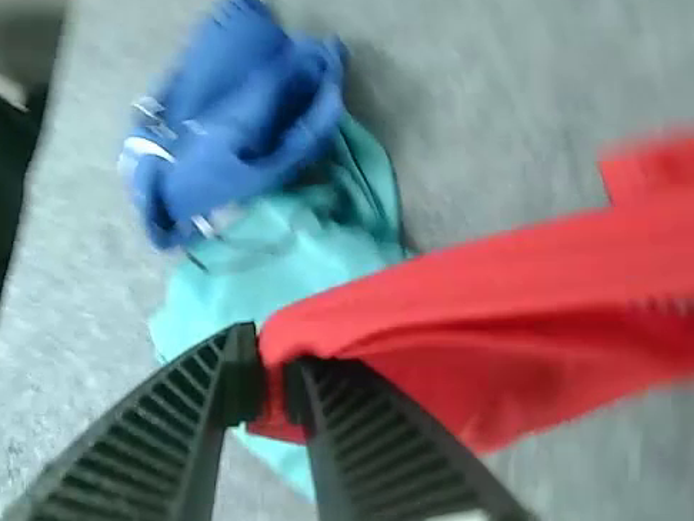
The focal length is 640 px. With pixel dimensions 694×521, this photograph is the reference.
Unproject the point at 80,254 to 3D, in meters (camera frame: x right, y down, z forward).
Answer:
(-0.190, -0.004, 0.448)

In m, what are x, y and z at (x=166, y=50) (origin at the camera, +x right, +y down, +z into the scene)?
(-0.132, -0.154, 0.459)

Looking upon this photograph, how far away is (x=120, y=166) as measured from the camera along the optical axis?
0.452 meters

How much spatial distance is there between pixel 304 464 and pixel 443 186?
0.158 metres

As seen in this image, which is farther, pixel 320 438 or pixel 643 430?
pixel 643 430

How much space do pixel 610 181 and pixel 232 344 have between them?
238 millimetres

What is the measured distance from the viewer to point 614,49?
32.2 centimetres

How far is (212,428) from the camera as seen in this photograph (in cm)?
10.5

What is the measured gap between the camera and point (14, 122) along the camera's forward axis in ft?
1.916

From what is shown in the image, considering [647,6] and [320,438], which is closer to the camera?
[320,438]

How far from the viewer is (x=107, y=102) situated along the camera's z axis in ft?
1.554

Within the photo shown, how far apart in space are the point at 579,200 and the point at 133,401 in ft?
0.855

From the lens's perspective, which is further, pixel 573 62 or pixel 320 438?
pixel 573 62

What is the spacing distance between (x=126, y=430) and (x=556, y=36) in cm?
31.1

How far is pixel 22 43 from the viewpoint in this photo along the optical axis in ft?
2.855

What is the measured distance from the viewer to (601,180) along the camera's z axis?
31.2 cm

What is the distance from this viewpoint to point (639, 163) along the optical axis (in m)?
0.301
